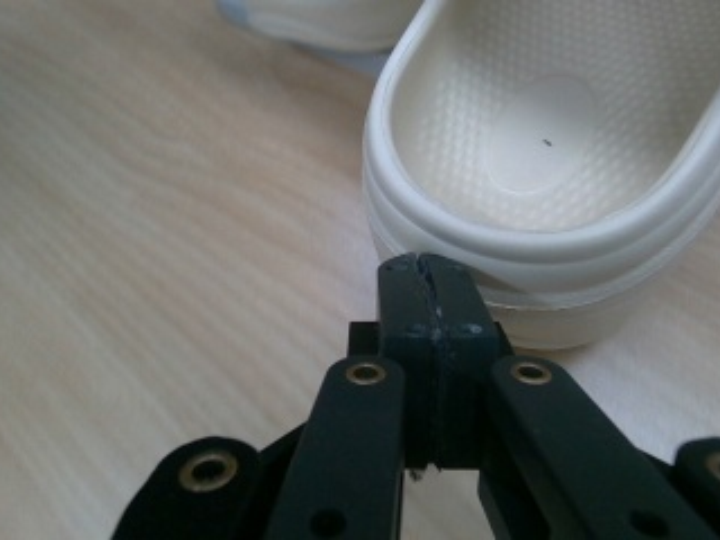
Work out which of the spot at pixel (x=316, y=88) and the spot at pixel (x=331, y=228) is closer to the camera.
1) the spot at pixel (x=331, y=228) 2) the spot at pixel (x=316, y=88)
1
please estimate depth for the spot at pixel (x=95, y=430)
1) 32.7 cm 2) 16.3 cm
2
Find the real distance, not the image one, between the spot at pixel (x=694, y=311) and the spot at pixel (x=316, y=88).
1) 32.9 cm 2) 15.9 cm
2
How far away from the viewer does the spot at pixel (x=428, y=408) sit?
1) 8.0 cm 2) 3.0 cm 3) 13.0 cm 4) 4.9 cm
1
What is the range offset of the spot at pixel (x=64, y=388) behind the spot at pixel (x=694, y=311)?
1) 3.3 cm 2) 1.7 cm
1
